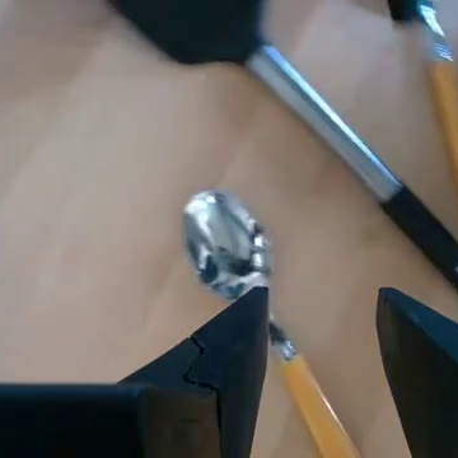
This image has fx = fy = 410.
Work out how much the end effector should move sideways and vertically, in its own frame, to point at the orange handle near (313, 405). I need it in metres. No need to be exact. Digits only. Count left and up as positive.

(-0.01, -0.11)

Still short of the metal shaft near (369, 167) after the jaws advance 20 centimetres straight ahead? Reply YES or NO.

NO

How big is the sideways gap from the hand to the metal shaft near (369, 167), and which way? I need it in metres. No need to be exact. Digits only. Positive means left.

-0.04

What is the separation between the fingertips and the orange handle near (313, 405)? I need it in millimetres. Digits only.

136

